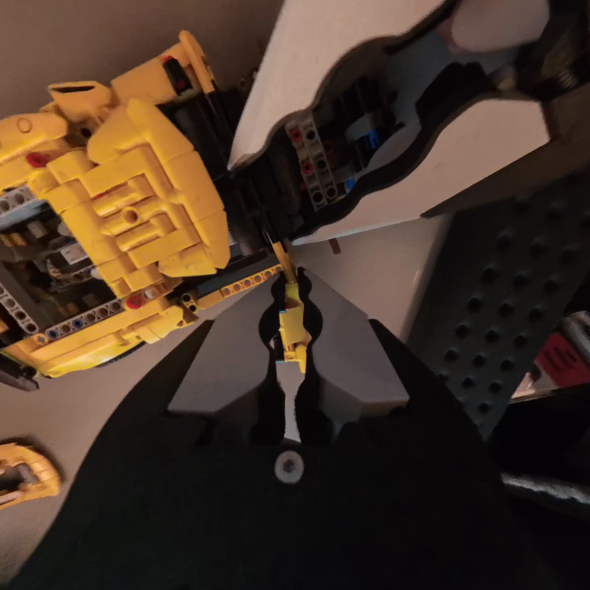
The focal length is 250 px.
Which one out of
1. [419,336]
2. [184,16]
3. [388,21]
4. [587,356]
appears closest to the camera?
[388,21]

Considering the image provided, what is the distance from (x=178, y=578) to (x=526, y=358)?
9.78 inches

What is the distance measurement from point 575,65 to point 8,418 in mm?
401

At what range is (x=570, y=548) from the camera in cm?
20.6

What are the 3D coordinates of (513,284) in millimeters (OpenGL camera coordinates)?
(150, 7, -170)

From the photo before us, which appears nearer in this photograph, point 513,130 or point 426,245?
point 513,130

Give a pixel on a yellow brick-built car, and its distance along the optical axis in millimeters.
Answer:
(134,207), 100 millimeters

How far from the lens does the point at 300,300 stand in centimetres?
14.3

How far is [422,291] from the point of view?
0.193 metres

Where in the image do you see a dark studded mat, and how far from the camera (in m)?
(510,303), 0.175 m

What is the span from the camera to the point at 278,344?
0.162m

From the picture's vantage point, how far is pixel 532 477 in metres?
0.253

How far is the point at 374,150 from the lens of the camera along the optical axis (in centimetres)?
14.0

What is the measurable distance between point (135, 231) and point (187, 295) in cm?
7.1

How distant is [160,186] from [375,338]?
0.101 metres

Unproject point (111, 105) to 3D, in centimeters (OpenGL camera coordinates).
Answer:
(-8.4, 8.6, -11.3)

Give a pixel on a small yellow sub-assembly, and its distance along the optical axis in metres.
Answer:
(25, 472), 0.233 metres

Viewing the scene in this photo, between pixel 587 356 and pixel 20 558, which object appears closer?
pixel 587 356

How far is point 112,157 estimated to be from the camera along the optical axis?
0.095m

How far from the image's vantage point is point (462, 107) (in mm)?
75
